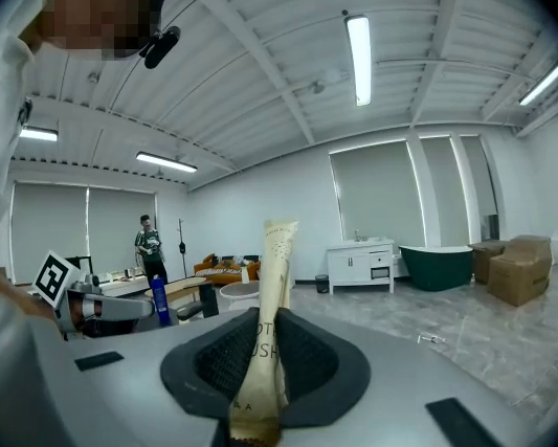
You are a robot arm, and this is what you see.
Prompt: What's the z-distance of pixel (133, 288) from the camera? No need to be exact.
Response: From the viewpoint of this photo, pixel (133, 288) is 2.6 m away.

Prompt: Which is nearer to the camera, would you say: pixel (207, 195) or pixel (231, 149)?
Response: Of pixel (207, 195) and pixel (231, 149), the one in front from the camera's view is pixel (231, 149).

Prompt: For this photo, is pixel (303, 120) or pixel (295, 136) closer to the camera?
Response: Out of pixel (303, 120) and pixel (295, 136), closest to the camera is pixel (303, 120).

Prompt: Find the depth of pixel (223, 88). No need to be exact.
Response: In camera coordinates, pixel (223, 88) has a depth of 1.5 m.

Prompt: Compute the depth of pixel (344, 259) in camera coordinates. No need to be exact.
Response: Relative to the camera, pixel (344, 259) sits at a depth of 2.3 m.

